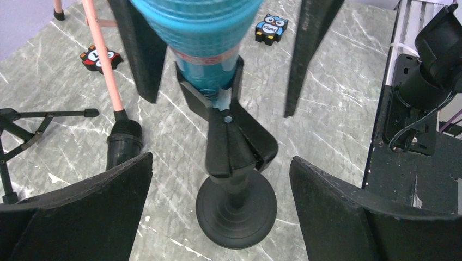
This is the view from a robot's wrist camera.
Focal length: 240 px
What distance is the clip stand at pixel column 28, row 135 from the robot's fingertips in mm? 368
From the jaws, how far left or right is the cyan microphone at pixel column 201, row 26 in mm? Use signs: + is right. -3
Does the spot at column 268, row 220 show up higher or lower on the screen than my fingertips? lower
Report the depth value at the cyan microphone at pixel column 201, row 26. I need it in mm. 74
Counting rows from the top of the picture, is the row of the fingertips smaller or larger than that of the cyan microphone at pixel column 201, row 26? larger
